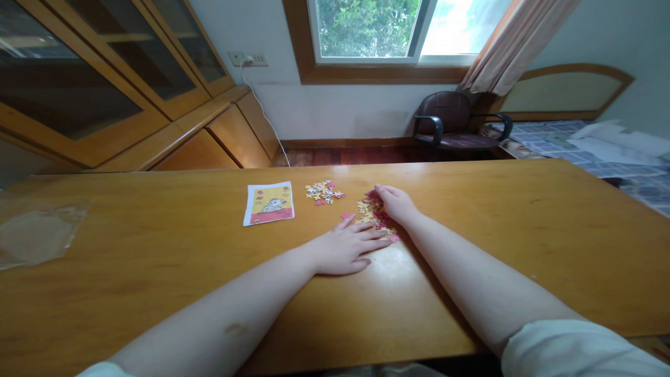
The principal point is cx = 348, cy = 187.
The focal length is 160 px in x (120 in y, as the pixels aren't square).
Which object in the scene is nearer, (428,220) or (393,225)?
(428,220)

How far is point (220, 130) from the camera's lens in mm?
849

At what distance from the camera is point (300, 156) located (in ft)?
5.773

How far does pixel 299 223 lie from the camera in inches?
14.23

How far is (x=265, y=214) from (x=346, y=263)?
23.5 centimetres

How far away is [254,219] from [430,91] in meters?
1.873

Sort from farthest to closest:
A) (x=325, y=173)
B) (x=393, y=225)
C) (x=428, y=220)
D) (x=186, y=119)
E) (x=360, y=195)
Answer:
(x=186, y=119) > (x=325, y=173) > (x=360, y=195) > (x=393, y=225) > (x=428, y=220)

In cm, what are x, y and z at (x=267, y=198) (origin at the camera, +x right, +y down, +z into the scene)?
(-20.3, 3.5, 41.1)

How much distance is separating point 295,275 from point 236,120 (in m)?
1.220

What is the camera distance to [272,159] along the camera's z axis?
1.516m

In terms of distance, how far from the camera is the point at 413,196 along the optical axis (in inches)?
16.81

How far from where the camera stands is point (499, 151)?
1.381 metres

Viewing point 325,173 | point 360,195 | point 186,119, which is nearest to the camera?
point 360,195

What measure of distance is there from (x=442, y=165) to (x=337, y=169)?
13.01 inches

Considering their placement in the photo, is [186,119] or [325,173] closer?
[325,173]

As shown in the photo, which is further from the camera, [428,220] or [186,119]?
[186,119]

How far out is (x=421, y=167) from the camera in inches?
19.99

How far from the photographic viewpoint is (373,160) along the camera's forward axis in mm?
1704

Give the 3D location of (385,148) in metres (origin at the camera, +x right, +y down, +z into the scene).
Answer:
(0.432, -0.611, 1.887)

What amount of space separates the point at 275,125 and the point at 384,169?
1409 millimetres

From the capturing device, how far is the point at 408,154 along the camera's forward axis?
5.913 feet

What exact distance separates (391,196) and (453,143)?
47.94 inches

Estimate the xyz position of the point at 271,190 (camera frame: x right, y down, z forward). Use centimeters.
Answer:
(-20.2, 0.8, 43.1)
